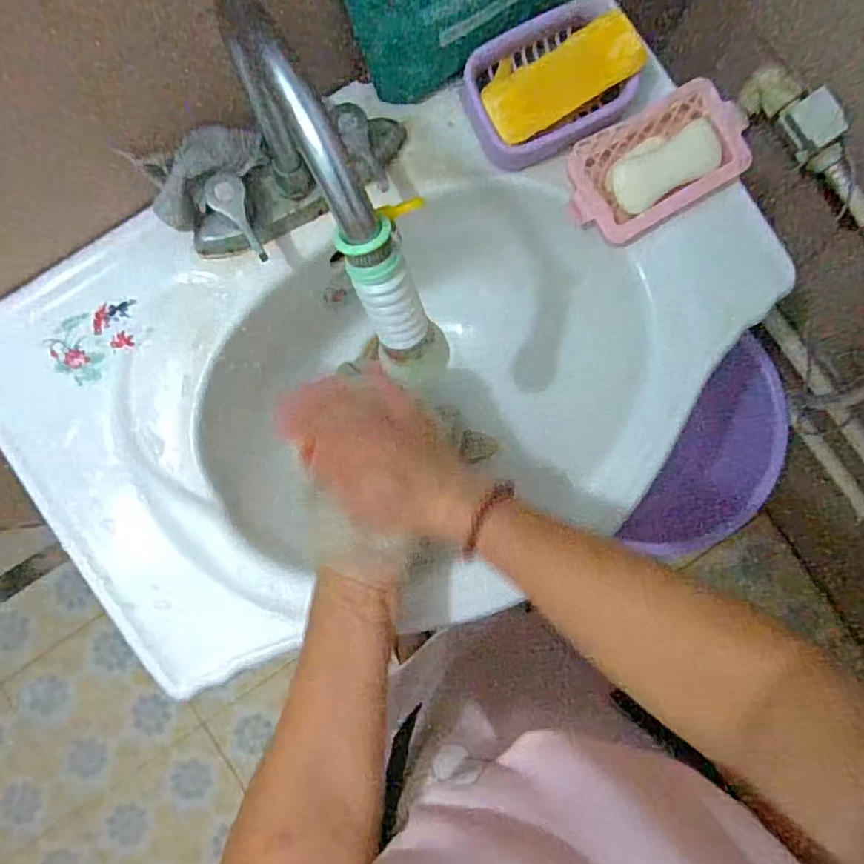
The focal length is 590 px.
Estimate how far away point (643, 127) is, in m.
0.452
